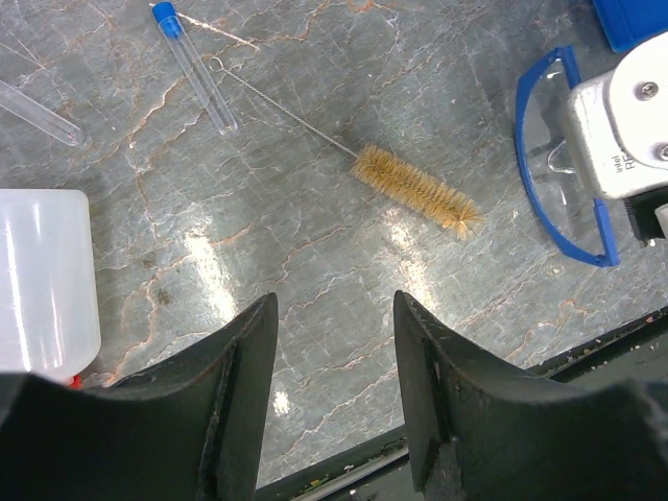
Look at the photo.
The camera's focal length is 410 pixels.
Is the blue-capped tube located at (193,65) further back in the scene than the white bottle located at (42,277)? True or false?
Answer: true
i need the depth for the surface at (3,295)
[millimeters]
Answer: 211 mm
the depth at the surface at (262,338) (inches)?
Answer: 4.7 in
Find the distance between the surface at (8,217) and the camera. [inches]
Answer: 8.0 in
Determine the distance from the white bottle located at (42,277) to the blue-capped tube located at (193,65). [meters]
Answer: 0.153 m
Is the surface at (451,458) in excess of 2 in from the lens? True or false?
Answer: true
